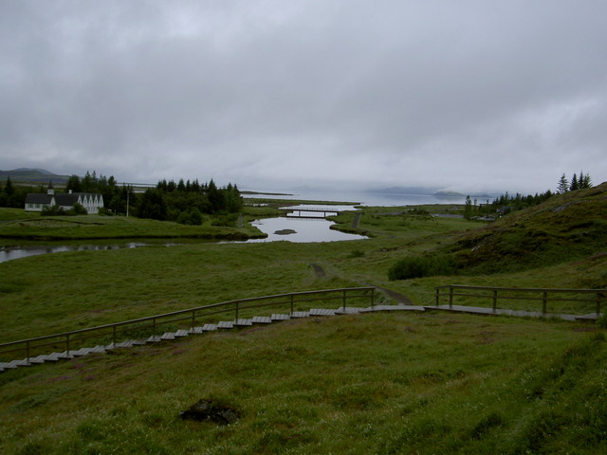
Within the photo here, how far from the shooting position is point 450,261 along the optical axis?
36.7 meters

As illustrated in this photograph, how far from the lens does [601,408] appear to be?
19.6 feet

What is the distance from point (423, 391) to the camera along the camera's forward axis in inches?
390

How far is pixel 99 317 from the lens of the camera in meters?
28.1

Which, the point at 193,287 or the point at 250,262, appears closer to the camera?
the point at 193,287

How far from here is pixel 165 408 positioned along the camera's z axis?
33.9 feet

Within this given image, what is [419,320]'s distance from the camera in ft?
59.6

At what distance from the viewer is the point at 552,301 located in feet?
67.1

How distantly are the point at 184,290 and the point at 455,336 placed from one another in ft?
93.4

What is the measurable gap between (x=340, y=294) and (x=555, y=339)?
710 inches

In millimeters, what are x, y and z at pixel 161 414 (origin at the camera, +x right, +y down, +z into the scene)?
(-3631, 4797, 9844)

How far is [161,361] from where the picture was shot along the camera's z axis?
16.1m

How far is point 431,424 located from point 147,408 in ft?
24.3

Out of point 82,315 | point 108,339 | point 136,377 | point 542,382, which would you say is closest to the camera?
point 542,382

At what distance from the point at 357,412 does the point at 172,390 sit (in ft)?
20.2

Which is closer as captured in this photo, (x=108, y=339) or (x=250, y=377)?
(x=250, y=377)

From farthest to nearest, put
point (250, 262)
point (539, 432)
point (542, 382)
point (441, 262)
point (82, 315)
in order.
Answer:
1. point (250, 262)
2. point (441, 262)
3. point (82, 315)
4. point (542, 382)
5. point (539, 432)

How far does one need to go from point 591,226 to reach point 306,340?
105ft

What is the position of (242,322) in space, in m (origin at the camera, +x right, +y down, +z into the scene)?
(-3.29, 5.12, 20.64)

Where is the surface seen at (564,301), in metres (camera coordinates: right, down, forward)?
(13.90, 3.96, 20.45)

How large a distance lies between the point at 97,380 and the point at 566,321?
1959 cm

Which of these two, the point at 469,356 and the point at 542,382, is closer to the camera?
the point at 542,382

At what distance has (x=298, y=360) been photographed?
13.8 meters
